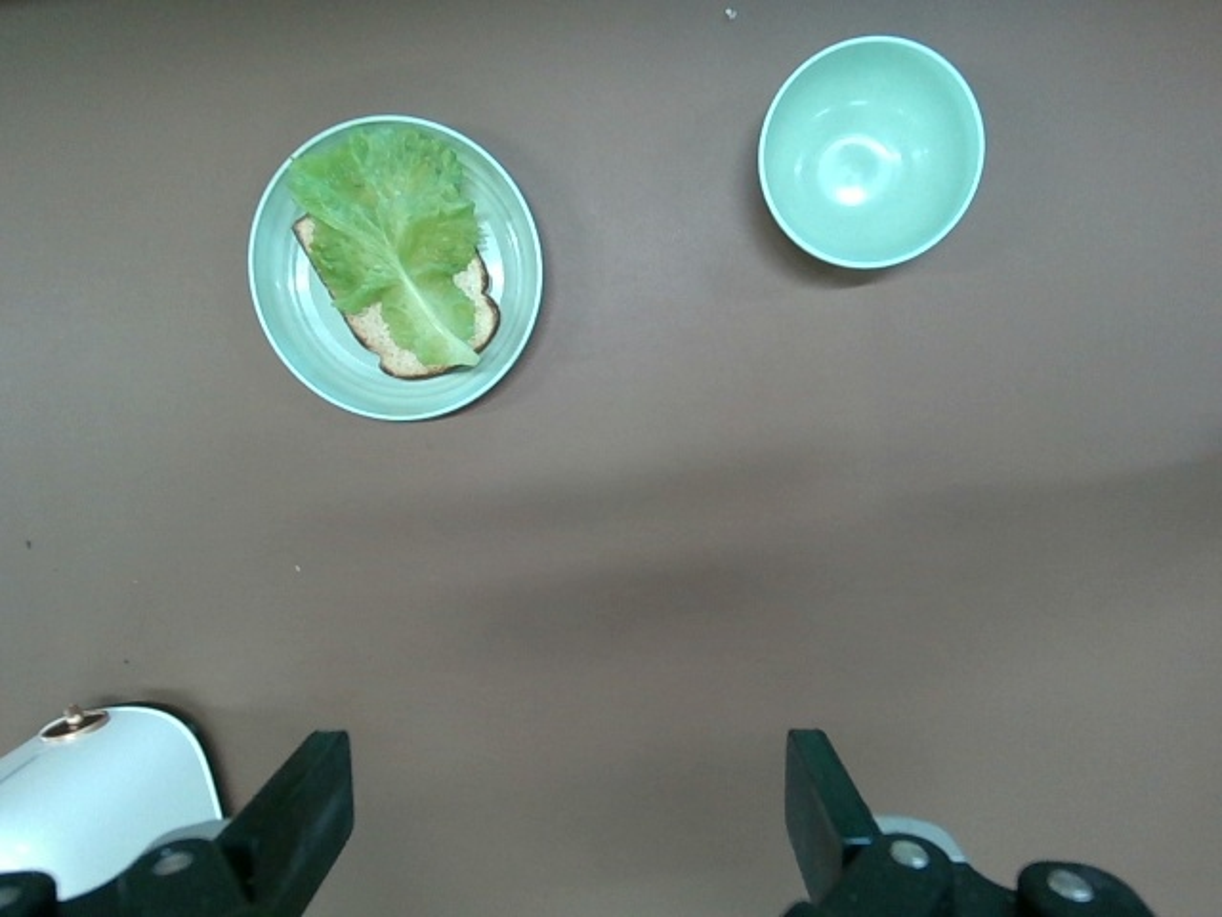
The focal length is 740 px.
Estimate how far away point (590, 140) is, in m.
0.502
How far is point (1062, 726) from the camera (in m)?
0.553
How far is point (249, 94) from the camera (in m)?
0.505
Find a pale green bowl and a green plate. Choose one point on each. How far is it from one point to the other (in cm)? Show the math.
Pale green bowl: at (871, 138), depth: about 48.1 cm
Green plate: at (308, 333), depth: about 51.2 cm
Offset in the image plane: about 40.0 cm
Depth offset = 51.2 - 48.1 = 3.1 cm
Distance = sqrt(offset in the image plane^2 + depth offset^2) = sqrt(40.0^2 + 3.1^2) = 40.1 cm
